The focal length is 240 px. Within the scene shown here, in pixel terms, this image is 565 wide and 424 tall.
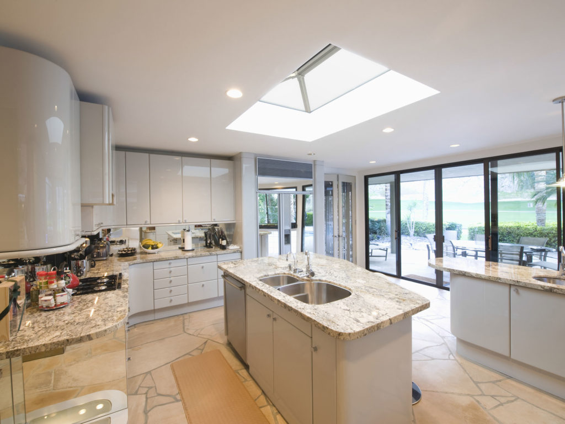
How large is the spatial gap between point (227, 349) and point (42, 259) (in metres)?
1.94

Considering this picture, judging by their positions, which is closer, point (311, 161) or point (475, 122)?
point (475, 122)

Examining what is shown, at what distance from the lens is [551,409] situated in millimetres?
1847

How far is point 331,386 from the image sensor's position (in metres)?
1.33

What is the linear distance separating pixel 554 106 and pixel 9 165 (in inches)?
161

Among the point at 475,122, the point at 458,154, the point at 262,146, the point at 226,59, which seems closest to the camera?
the point at 226,59

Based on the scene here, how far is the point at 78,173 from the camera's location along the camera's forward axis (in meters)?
1.71

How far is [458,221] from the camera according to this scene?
14.6ft

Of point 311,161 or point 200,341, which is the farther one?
point 311,161

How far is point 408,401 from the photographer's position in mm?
1603

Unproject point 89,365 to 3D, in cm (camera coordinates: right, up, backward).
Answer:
(-190, -151, -241)

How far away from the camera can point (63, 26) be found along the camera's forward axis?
1221mm

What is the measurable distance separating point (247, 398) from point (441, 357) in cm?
201

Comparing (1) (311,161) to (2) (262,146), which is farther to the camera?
(1) (311,161)

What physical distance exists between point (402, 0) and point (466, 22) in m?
0.40

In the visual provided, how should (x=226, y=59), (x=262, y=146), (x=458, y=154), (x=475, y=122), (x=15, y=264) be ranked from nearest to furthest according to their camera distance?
(x=226, y=59) < (x=15, y=264) < (x=475, y=122) < (x=262, y=146) < (x=458, y=154)

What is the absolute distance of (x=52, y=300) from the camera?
5.22 ft

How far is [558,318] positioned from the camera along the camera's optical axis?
1.93 metres

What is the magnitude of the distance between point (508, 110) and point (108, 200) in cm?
367

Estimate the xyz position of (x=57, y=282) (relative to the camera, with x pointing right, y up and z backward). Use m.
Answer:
(-1.55, -0.49, -1.68)

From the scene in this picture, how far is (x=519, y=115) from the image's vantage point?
247 centimetres

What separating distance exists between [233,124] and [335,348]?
2.55 metres

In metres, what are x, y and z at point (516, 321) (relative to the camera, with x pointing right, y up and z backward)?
(2.04, -0.95, -2.13)
